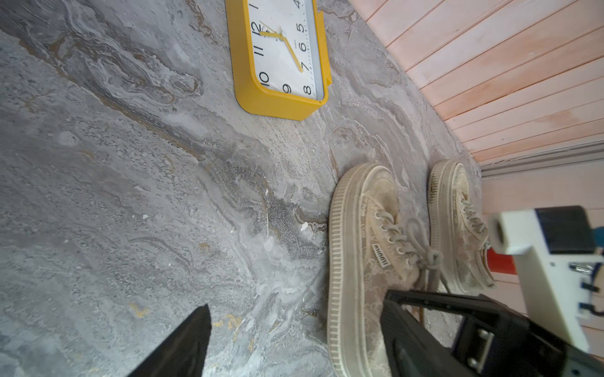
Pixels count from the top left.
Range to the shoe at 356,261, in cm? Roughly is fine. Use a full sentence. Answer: The camera sees the shoe at 356,261 at a depth of 22 centimeters.
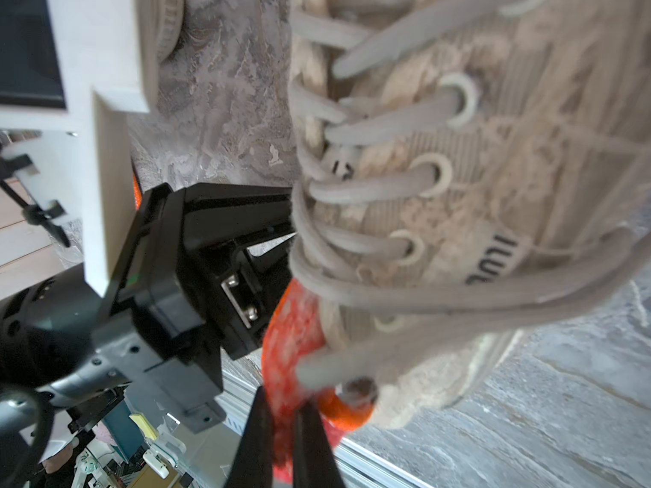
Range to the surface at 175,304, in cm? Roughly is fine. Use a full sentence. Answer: The camera sees the surface at 175,304 at a depth of 8 centimeters.
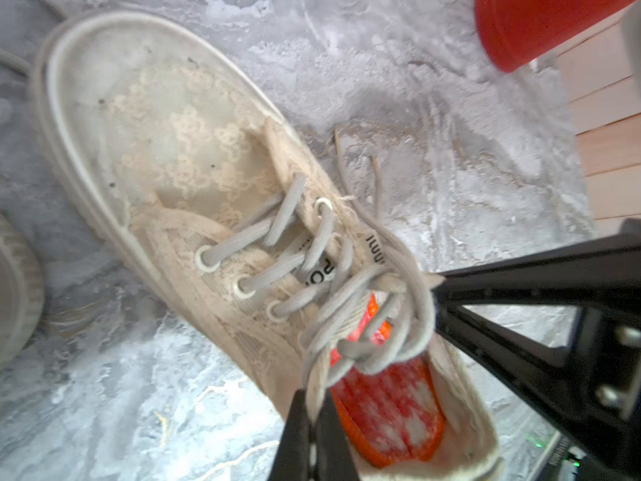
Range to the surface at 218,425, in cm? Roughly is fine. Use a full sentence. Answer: The camera sees the surface at 218,425 at a depth of 15 centimeters.
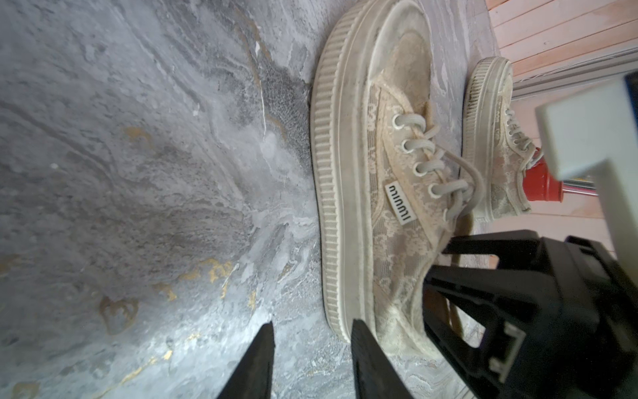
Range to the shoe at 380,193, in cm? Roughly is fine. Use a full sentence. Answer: The camera sees the shoe at 380,193 at a depth of 14 centimeters.
